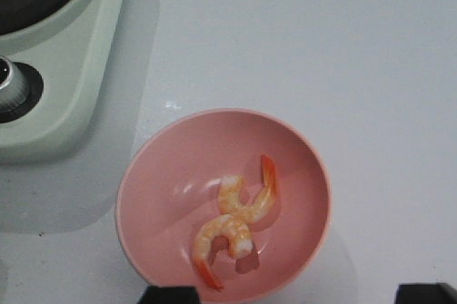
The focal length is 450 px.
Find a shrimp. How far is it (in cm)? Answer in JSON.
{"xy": [229, 226], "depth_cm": 31.8}
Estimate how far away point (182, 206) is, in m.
0.326
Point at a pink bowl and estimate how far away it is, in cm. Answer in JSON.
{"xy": [168, 189], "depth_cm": 31.7}
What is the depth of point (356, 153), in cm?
36.4
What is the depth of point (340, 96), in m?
0.387
